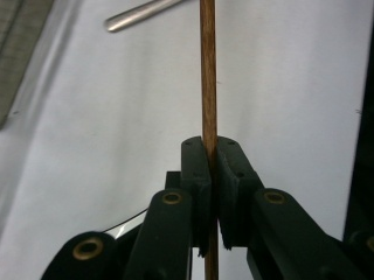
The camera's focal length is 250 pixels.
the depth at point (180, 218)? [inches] 2.5 in from the camera.
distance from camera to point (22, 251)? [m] I'd estimate 0.181 m.
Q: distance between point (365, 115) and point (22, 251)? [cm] Best guess: 30.6 cm.
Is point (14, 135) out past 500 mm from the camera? no
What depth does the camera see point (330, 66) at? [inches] Point (330, 66) sits about 7.8 in away.
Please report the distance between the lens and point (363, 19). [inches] I'd estimate 8.0 in.
